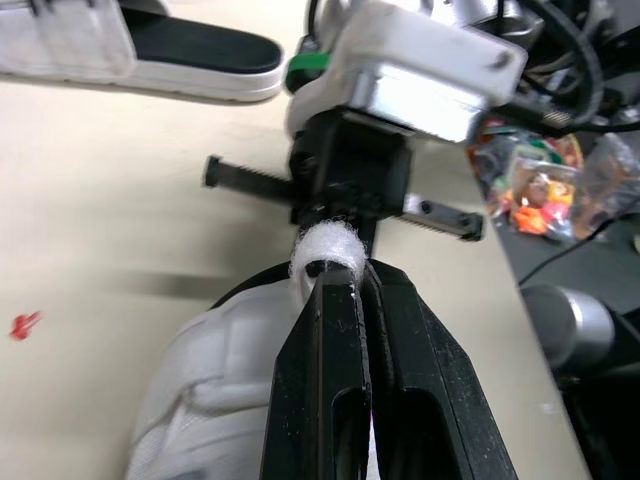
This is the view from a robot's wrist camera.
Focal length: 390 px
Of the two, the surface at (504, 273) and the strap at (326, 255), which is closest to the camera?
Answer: strap at (326, 255)
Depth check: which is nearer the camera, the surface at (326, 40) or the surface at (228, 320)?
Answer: surface at (228, 320)
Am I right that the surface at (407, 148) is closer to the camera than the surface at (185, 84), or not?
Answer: yes
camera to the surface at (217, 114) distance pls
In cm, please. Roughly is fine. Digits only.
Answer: 31
